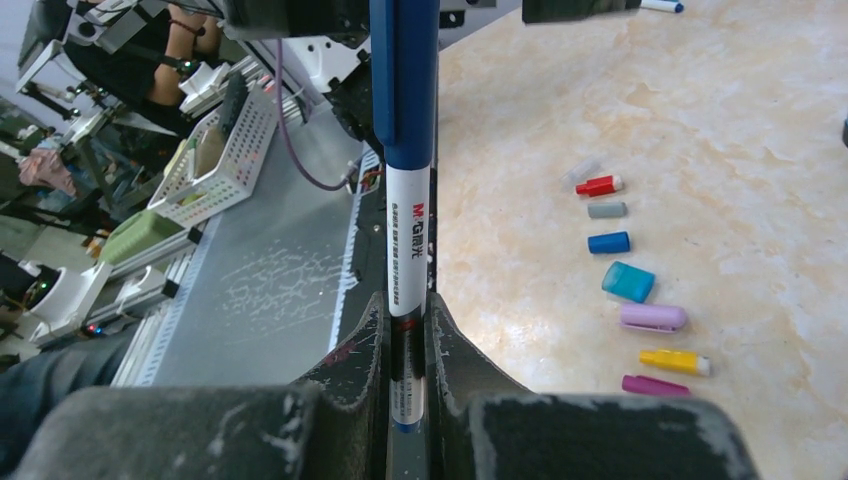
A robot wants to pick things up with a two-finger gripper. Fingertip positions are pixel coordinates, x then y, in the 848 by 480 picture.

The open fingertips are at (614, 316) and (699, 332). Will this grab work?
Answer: Yes

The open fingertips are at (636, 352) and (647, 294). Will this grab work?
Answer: Yes

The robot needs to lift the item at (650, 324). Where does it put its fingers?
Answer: [[601, 331], [713, 315]]

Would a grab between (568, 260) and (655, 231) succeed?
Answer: Yes

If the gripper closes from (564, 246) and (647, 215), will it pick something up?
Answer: No

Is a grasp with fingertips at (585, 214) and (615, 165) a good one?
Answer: Yes

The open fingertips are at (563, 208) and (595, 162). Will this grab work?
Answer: No

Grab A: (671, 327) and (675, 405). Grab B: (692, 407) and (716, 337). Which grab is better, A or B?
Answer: B

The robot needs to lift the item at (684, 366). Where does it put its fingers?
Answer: [[675, 383], [679, 346]]

